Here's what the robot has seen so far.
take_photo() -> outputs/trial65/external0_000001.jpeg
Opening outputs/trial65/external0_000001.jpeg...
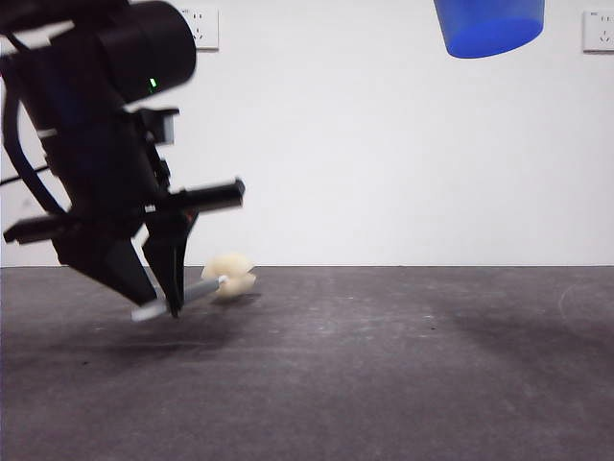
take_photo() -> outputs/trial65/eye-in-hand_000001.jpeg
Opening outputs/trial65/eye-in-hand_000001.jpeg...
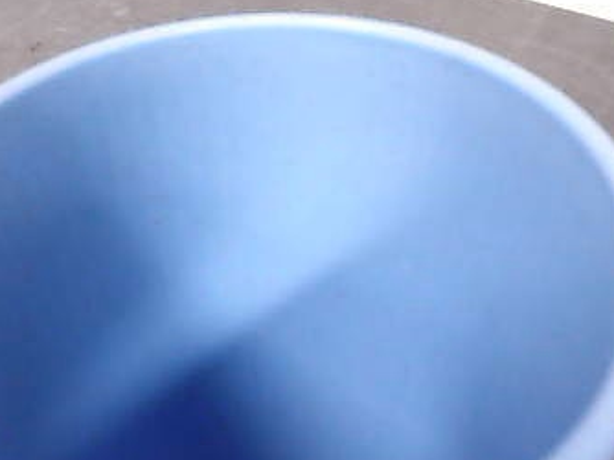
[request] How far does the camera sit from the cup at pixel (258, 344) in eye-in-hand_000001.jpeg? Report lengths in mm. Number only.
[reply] 139
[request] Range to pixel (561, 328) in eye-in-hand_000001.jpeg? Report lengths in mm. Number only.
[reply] 96
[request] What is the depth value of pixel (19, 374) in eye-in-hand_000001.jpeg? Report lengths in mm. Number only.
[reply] 109
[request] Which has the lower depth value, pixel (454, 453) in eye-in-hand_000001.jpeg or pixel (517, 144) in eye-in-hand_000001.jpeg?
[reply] pixel (517, 144) in eye-in-hand_000001.jpeg
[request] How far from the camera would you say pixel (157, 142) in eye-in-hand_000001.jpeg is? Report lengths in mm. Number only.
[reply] 117
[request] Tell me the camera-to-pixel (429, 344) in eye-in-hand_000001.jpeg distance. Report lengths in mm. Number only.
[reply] 127
